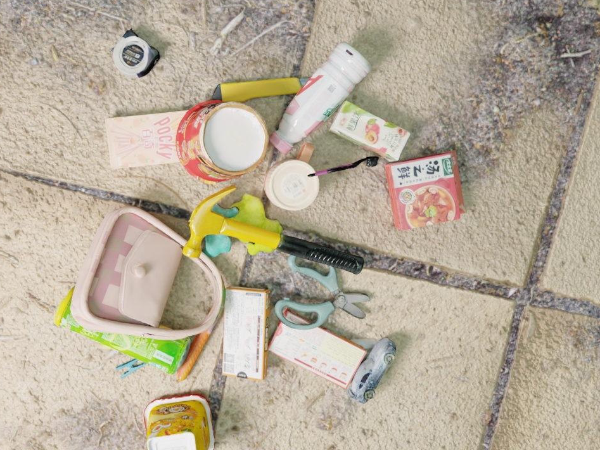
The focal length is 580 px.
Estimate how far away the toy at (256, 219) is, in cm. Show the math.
Edge pixels: (245, 194), (270, 252)
Actual size across the line of sight: about 10.7 cm
Size in pixels = sqrt((270 - 245)^2 + (252 - 194)^2) = 63 px
Distance = focal length * actual size / size in pixels = 580 * 10.7 / 63 = 98.5 cm
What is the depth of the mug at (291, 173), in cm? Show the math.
Edge pixels: (303, 143), (303, 209)
Actual size across the line of sight: about 10.6 cm
Size in pixels = 209 - 143 = 66 px
Distance = focal length * actual size / size in pixels = 580 * 10.6 / 66 = 93.2 cm
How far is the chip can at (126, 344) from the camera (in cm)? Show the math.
Edge pixels: (60, 302), (185, 358)
Actual size across the line of sight: about 22.8 cm
Size in pixels = sqrt((185 - 60)^2 + (358 - 302)^2) = 137 px
Distance = focal length * actual size / size in pixels = 580 * 22.8 / 137 = 96.5 cm
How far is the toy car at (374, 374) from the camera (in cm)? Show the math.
Edge pixels: (389, 339), (355, 400)
Actual size across the line of sight: about 12.0 cm
Size in pixels = sqrt((389 - 355)^2 + (400 - 339)^2) = 70 px
Distance = focal length * actual size / size in pixels = 580 * 12.0 / 70 = 99.4 cm
